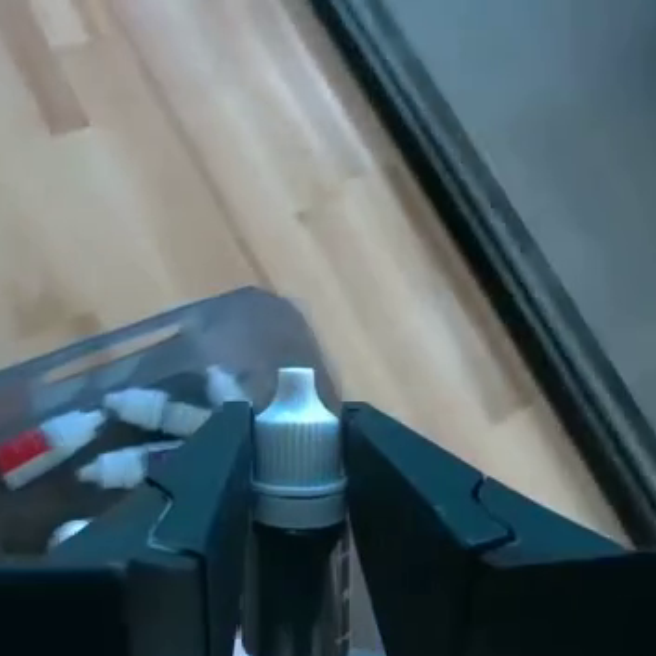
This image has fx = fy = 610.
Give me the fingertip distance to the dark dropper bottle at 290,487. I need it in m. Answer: 0.016
